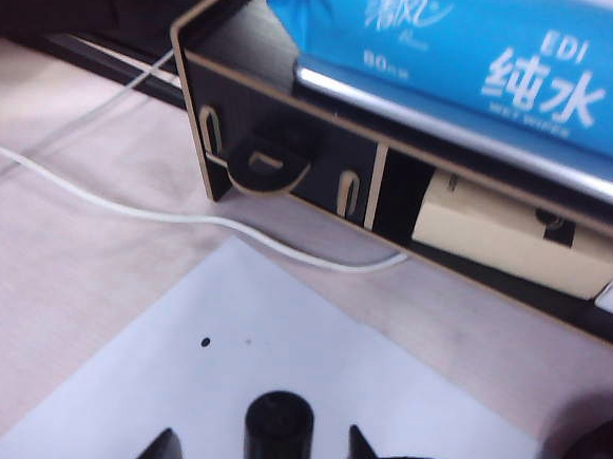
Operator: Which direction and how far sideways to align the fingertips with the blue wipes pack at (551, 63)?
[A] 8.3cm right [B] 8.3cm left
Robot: [A] 8.3cm right
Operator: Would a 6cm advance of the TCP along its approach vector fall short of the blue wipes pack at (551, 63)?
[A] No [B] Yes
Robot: [B] Yes
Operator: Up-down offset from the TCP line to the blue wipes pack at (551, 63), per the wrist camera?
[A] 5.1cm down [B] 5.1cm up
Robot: [B] 5.1cm up
